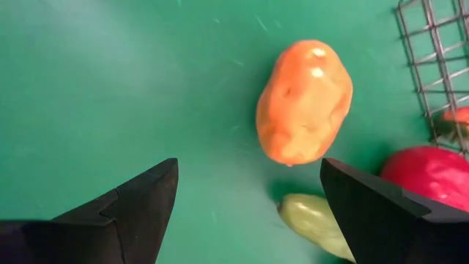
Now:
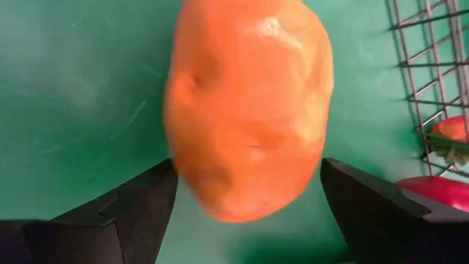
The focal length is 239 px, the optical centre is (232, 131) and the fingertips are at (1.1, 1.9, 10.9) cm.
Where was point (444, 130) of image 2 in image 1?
[449, 117]
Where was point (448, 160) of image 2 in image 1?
[452, 140]
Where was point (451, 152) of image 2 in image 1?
[452, 133]
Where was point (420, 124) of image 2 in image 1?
[427, 112]
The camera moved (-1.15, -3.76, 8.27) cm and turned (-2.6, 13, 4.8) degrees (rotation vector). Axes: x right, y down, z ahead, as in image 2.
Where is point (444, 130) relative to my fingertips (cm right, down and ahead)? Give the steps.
Match in image 1: (449, 117)
Lens distortion: small
Corrected for the turn = (449, 117) rotated by (2.6, -13, -4.8) degrees = (365, 96)
Shift in x = 365 − 444 = -79 px
Pixels from centre = 365 − 232 = 133 px
Depth = (focal length × move right − pixels from centre × move ahead) / shift = (239 × (-1.15) − 133 × 8.27) / (-79) = (-274.85 − 1099.91) / (-79) = -1374.76 / (-79) = 17.4 cm
Right of the camera ≈ 15.7 cm
Down from the camera ≈ 0.0 cm
Offset = (right, down, depth) − fingertips = (15.7, 0.0, 17.4) − (1.1, 1.9, 10.9) = (14.6, -1.9, 6.5) cm
Between the fingers? no
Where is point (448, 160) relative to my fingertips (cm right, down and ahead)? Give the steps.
Match in image 1: (452, 140)
Lens distortion: small
Corrected for the turn = (452, 140) rotated by (2.6, -13, -4.8) degrees = (368, 115)
Shift in x = 368 − 448 = -80 px
Pixels from centre = 368 − 232 = 136 px
Depth = (focal length × move right − pixels from centre × move ahead) / shift = (239 × (-1.15) − 136 × 8.27) / (-80) = (-274.85 − 1124.72) / (-80) = -1399.57 / (-80) = 17.5 cm
Right of the camera ≈ 16.1 cm
Down from the camera ≈ 2.2 cm
Offset = (right, down, depth) − fingertips = (16.1, 2.2, 17.5) − (1.1, 1.9, 10.9) = (15.0, 0.3, 6.6) cm
Between the fingers? no
